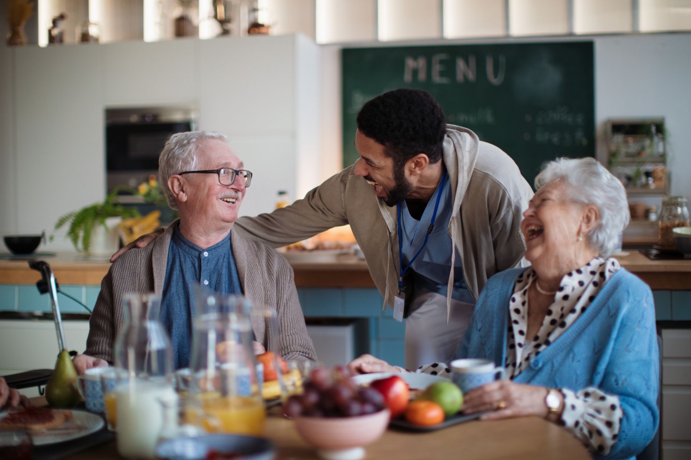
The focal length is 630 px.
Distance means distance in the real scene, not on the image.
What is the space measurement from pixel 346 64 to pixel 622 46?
7.19ft

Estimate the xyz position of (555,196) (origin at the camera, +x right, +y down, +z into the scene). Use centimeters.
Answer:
(53, -8, 159)

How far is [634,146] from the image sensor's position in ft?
15.7

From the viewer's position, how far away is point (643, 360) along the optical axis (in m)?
1.37

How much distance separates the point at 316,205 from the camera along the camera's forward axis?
7.66 ft

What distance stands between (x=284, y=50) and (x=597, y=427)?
4.06m

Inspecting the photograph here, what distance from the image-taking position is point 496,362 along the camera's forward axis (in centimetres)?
158

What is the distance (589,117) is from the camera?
4977mm

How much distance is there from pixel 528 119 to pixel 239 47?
7.64 ft

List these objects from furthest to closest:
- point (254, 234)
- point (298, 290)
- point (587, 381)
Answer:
point (298, 290) → point (254, 234) → point (587, 381)

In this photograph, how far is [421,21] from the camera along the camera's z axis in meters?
5.24

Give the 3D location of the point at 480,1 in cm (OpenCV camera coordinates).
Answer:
(110, -186, 515)

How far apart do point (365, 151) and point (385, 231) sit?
35 centimetres

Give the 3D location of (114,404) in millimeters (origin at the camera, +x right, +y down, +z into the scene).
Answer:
(-397, 301, 1086)

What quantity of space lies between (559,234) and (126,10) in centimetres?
515

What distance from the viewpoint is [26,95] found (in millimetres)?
5328

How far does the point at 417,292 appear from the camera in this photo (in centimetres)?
233

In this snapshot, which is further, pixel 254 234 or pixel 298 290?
pixel 298 290

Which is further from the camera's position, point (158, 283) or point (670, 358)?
point (670, 358)

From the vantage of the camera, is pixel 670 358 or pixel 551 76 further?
pixel 551 76

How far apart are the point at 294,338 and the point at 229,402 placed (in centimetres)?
87

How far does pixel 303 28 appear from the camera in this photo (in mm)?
5402

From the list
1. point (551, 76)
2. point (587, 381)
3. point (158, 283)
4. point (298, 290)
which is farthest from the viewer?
point (551, 76)
